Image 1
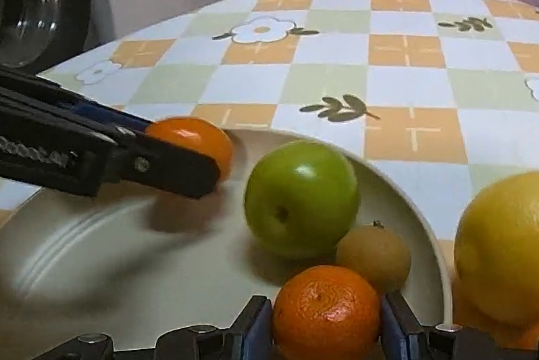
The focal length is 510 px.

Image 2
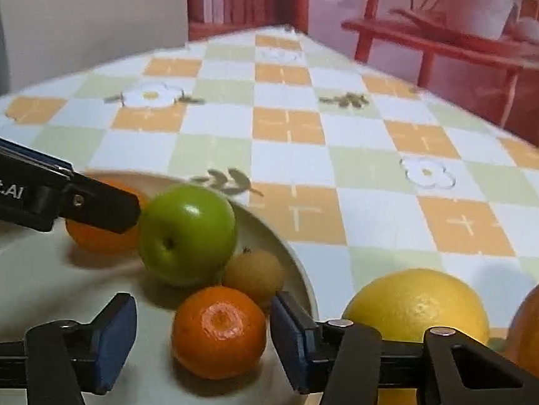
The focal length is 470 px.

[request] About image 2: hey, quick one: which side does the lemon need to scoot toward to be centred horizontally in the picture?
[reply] left
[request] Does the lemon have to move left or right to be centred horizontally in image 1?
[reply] left
